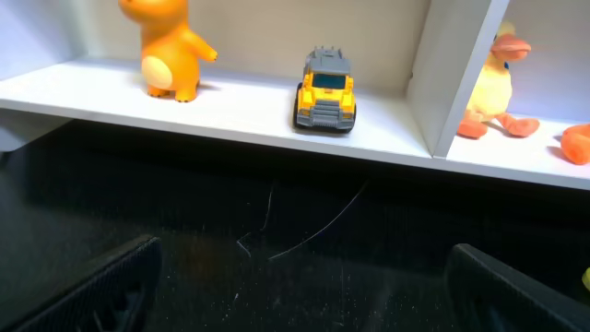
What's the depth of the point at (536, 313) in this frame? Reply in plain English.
The camera sees the point at (536, 313) at a depth of 6.0 cm.
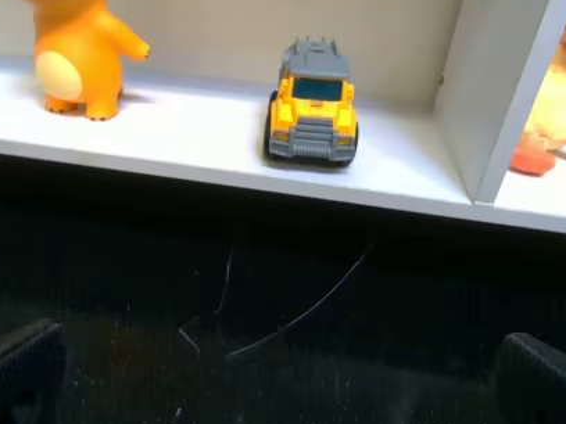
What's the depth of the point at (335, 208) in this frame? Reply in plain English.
The camera sees the point at (335, 208) at a depth of 44.4 cm.
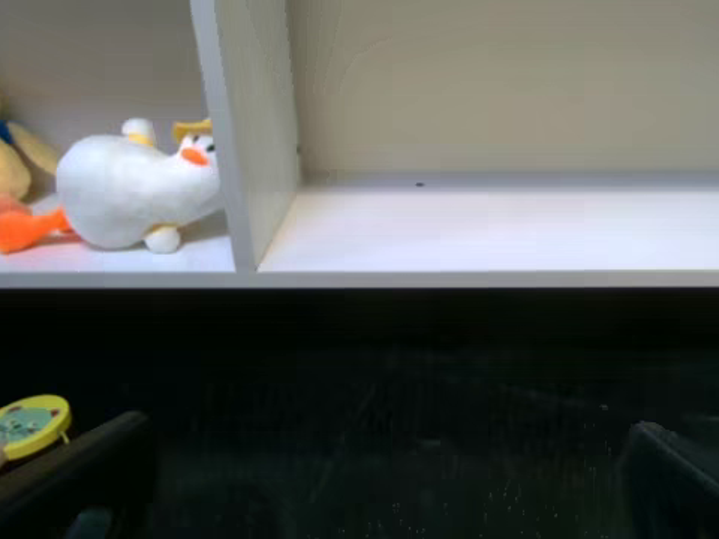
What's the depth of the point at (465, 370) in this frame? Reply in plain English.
The camera sees the point at (465, 370) at a depth of 35.3 cm.
